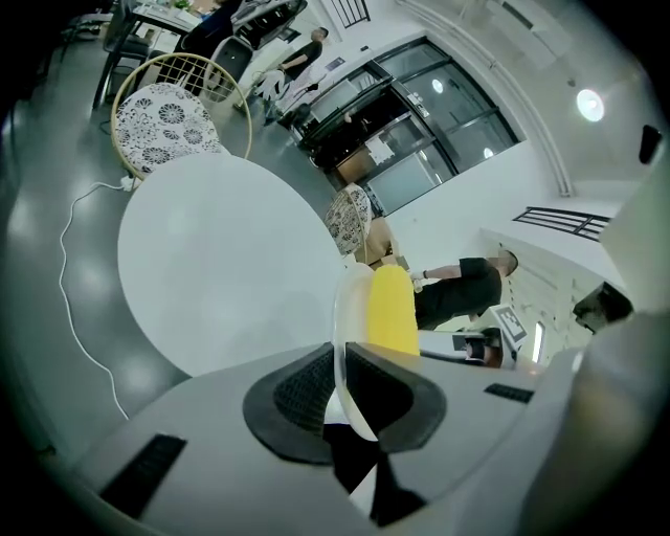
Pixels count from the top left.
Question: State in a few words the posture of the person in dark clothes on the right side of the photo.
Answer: standing upright

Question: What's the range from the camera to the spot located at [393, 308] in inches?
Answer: 5.5

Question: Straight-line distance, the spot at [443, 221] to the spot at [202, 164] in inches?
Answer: 139.7

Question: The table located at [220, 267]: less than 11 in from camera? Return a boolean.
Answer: True

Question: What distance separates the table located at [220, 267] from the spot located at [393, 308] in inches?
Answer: 8.6

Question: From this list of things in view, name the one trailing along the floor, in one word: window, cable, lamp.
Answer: cable

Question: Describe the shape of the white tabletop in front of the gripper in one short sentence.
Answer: The white tabletop is round.

